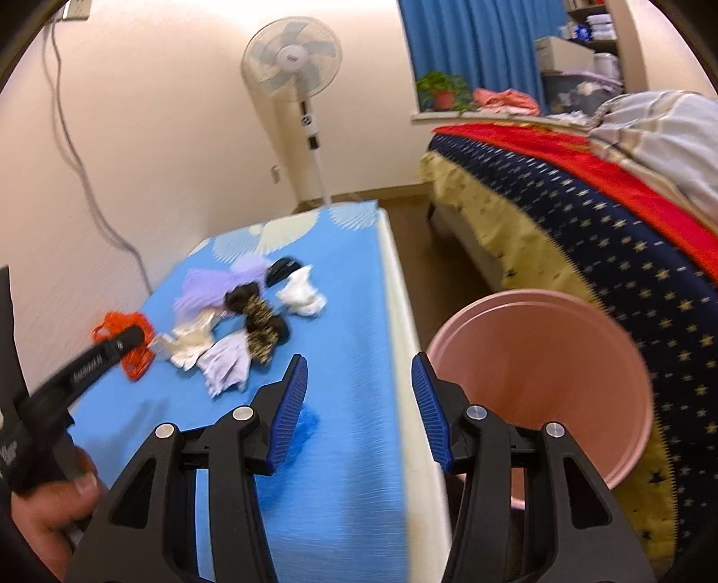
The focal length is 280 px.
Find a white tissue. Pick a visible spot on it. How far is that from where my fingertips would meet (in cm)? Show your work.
Where the fingertips would meet: at (360, 371), depth ≈ 12.9 cm
White tissue: at (303, 298), depth ≈ 32.5 cm
Forward = object depth − fingertip depth = 32.5 − 12.9 = 19.6 cm
Right of the fingertips ≈ -6.7 cm
Down from the fingertips ≈ -3.2 cm
Straight-line distance = √(forward² + right² + down²) = √(19.6² + (-6.7)² + (-3.2)²) = 21.0 cm
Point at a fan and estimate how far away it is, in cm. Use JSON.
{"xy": [280, 67], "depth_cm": 83.8}
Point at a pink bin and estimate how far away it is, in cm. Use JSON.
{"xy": [539, 357], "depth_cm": 30.4}
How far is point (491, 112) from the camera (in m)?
1.23
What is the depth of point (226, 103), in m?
0.74
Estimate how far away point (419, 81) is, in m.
1.31
